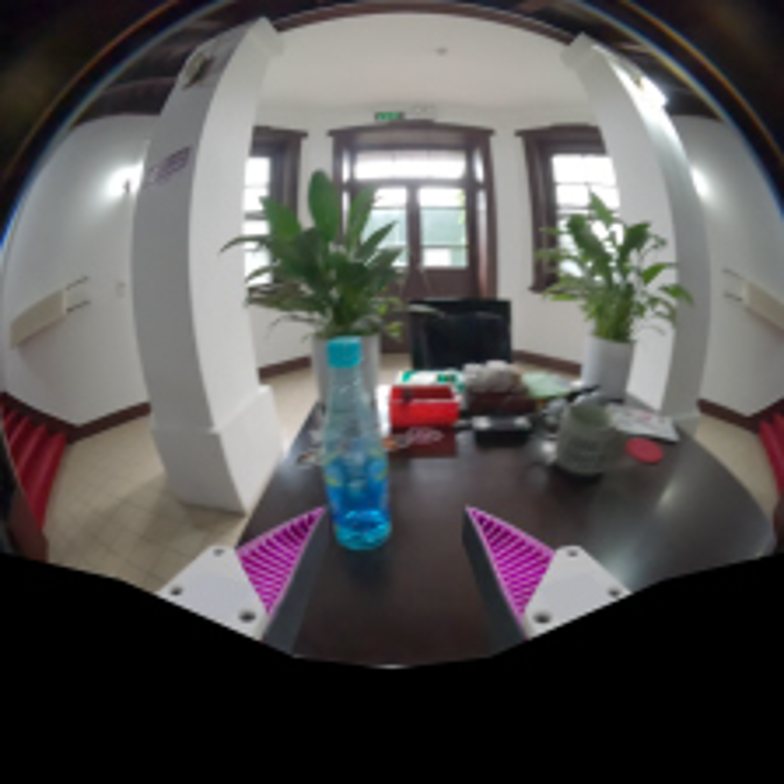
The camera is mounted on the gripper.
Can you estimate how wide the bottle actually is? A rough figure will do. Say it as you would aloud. Six centimetres.
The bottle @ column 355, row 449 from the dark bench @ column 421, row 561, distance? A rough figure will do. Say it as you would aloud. Sixteen centimetres.
